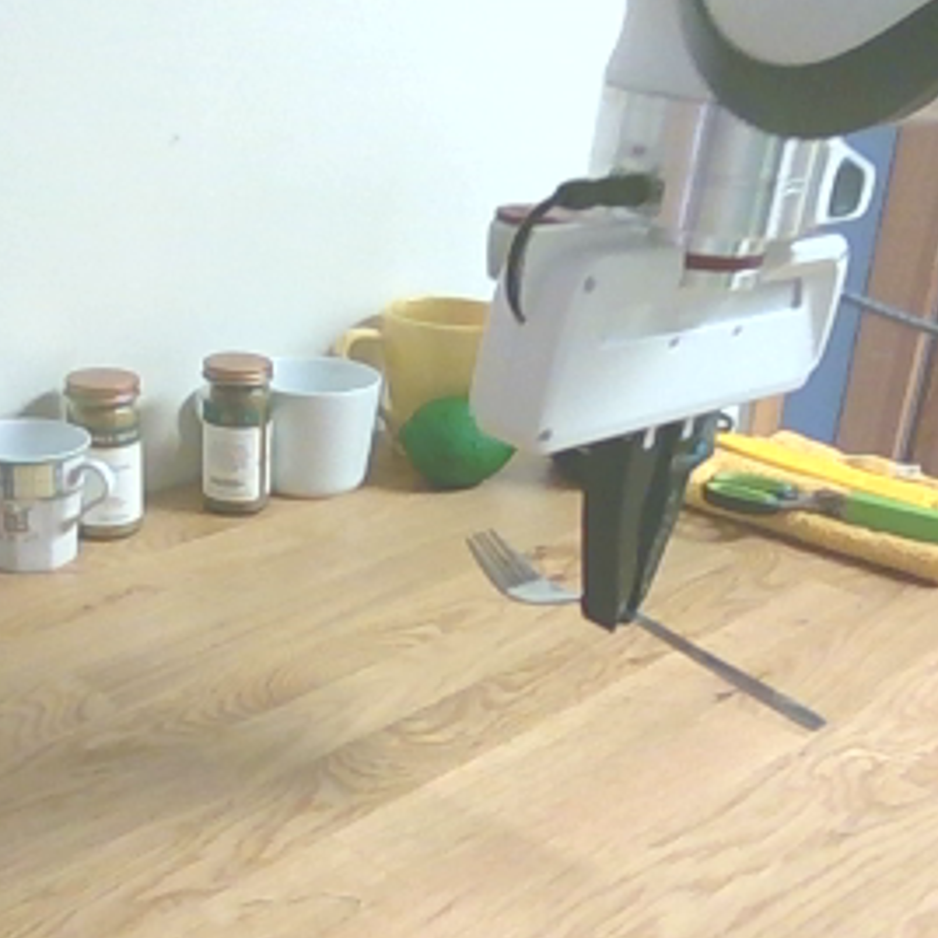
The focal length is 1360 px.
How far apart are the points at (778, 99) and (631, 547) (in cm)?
23.4
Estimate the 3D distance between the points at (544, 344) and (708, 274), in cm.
8.3
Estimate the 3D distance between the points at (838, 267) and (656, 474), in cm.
12.2
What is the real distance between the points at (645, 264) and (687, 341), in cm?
5.1
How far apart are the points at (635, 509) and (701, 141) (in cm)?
15.5
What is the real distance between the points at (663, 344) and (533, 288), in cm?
7.3
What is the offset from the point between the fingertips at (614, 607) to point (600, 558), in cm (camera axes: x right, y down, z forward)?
-1.0, -2.2, -1.7
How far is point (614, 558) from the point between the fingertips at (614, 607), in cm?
3.3
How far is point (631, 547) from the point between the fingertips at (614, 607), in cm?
3.9
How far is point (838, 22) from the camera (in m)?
0.366
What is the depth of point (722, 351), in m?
0.567
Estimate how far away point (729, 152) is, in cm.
49.5
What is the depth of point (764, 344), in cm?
58.7
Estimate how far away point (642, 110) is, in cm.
50.3
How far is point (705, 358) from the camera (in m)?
0.560
